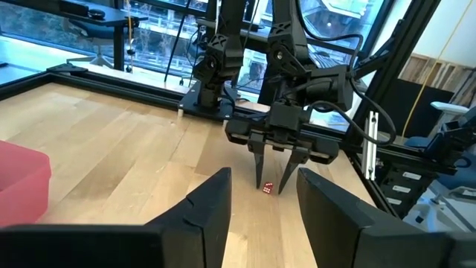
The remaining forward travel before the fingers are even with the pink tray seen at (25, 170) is 13.8 cm.
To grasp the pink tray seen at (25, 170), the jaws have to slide left.
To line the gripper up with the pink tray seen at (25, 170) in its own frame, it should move 24.8 cm to the left and 6.9 cm down.
